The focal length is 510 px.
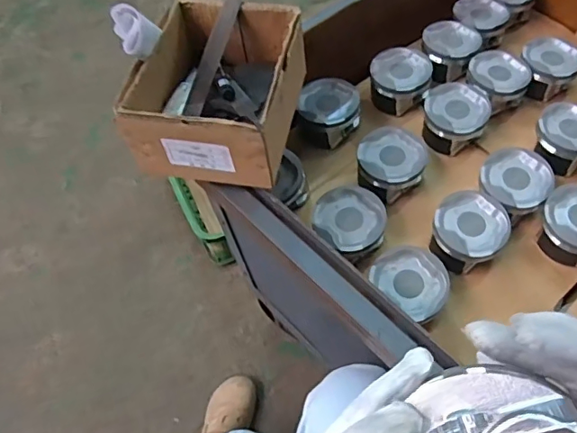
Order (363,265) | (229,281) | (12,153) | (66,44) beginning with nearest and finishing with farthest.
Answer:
1. (363,265)
2. (229,281)
3. (12,153)
4. (66,44)

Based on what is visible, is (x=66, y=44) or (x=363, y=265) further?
(x=66, y=44)

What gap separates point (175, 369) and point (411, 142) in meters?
0.768

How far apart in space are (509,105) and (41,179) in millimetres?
1229

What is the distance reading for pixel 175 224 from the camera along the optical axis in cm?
133.5

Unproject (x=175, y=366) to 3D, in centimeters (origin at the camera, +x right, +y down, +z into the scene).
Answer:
(-24.3, 33.2, 116.3)

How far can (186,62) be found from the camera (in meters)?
0.637

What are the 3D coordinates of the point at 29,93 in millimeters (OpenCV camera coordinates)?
(-766, -368, 1646)

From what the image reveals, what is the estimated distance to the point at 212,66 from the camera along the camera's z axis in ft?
1.940

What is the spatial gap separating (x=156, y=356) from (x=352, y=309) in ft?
2.646

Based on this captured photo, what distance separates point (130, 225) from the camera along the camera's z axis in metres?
1.356

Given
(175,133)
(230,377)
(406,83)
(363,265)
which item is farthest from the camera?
(230,377)

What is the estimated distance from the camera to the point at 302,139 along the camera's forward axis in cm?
76.5

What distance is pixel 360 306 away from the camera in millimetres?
489

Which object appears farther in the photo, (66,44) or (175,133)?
(66,44)

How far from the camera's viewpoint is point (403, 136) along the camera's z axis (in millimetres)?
686

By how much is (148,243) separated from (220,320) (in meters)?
0.287

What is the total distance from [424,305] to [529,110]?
1.293 ft

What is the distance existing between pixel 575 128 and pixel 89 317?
1.088 meters

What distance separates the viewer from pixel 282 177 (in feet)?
2.223

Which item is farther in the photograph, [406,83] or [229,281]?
[229,281]

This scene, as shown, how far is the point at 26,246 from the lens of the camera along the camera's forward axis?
1.372m

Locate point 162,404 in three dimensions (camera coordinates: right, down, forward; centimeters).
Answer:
(-26.2, 39.8, 111.7)
